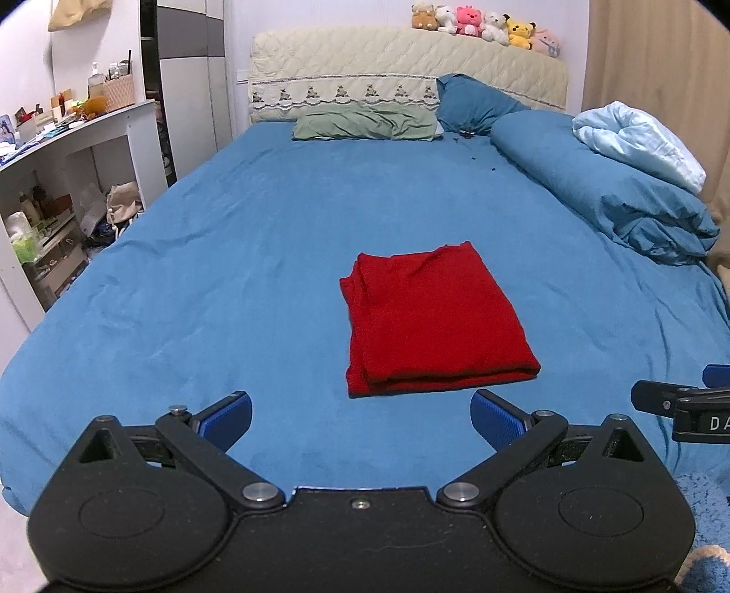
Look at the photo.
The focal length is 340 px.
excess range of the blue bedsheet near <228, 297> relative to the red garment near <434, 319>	10 cm.
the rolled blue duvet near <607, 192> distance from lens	61 cm.
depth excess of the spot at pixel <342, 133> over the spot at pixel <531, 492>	119 cm.
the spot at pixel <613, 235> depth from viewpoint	63 cm.
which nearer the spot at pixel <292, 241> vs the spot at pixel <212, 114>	The spot at pixel <292, 241>.
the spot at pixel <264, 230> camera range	63 cm.
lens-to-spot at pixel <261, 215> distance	69 cm.
